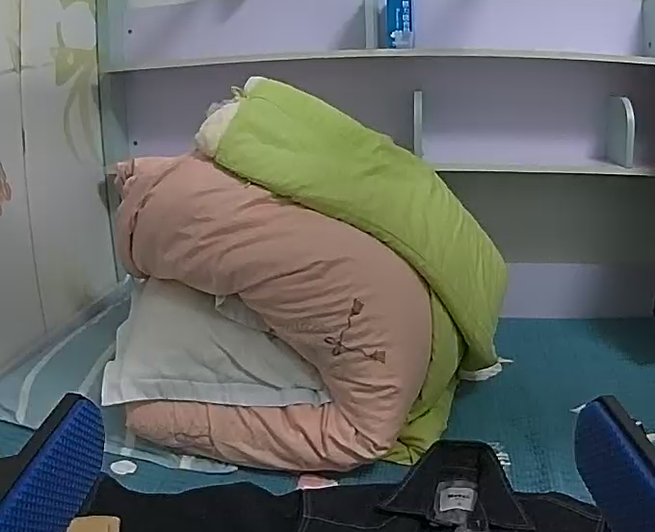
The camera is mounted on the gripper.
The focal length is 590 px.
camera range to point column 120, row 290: 1421 millimeters
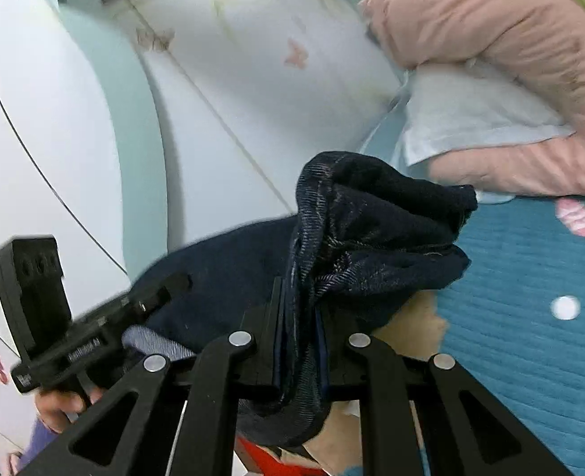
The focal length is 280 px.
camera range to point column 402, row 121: 672 millimeters
